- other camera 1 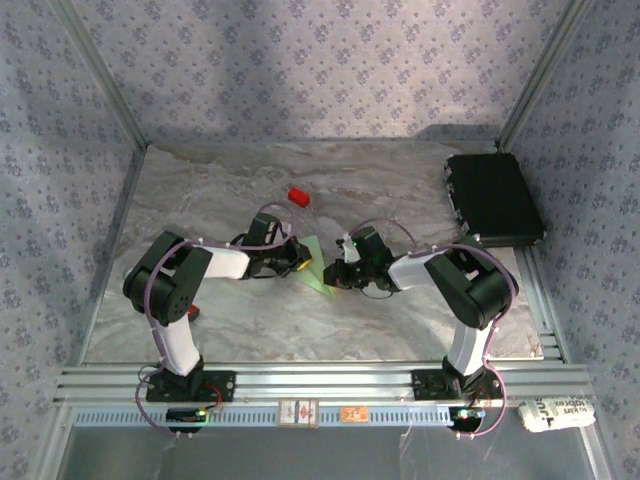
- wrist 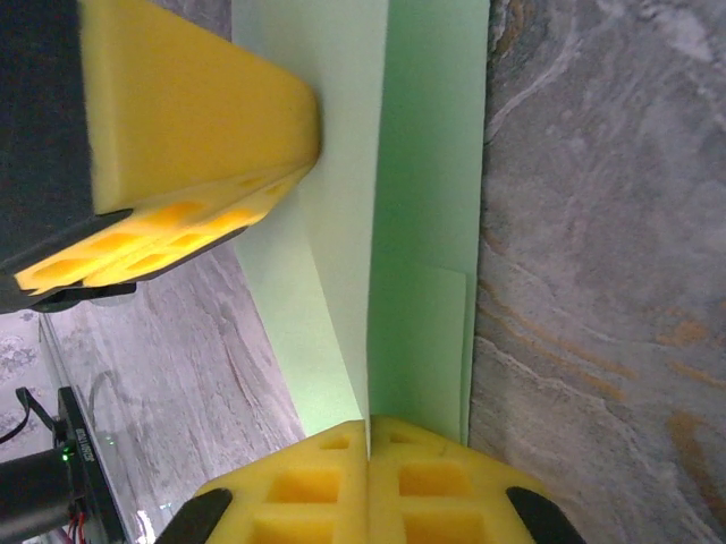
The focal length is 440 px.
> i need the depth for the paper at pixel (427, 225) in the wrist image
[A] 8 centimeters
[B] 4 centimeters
A
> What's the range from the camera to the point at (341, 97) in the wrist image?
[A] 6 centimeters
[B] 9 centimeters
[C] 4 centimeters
B
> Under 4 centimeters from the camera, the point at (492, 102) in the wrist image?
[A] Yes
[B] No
B
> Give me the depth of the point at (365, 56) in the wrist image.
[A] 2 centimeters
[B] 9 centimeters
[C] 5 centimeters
B
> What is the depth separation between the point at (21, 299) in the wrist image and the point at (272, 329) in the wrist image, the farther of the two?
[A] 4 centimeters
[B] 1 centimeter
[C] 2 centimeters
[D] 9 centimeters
A
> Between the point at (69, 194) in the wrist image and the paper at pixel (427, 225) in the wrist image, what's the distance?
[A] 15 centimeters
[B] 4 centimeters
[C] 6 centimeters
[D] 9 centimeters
C
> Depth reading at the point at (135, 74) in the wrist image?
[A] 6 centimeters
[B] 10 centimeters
A
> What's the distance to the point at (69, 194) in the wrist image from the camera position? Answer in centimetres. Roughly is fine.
7 centimeters
